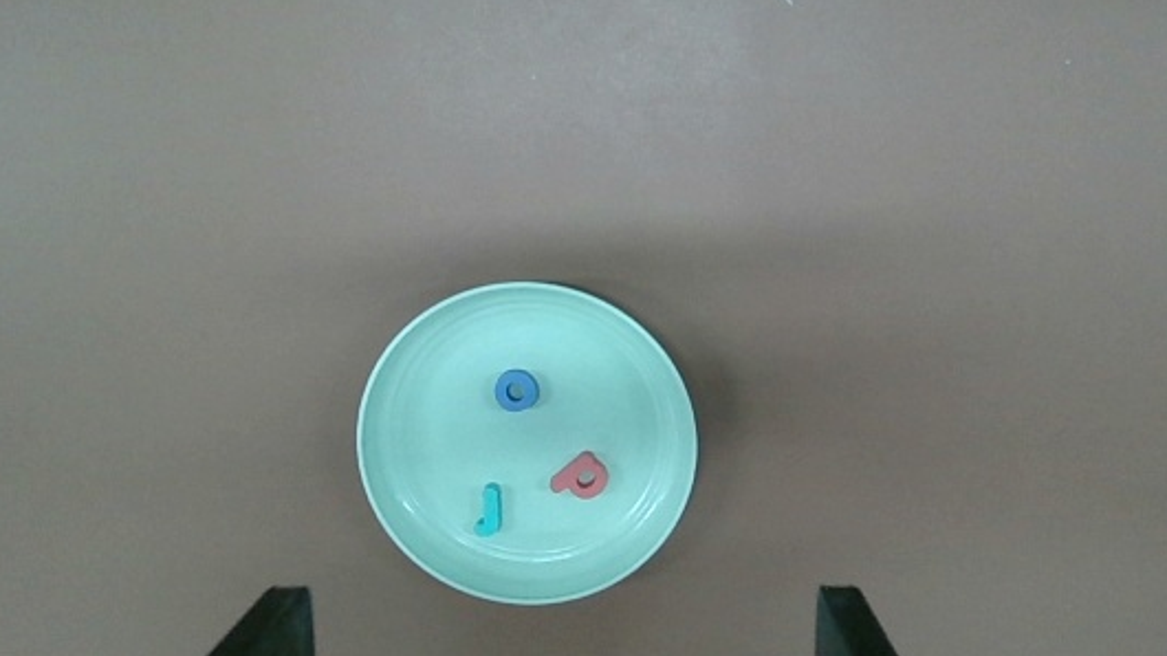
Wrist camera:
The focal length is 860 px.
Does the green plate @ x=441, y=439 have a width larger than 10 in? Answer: no
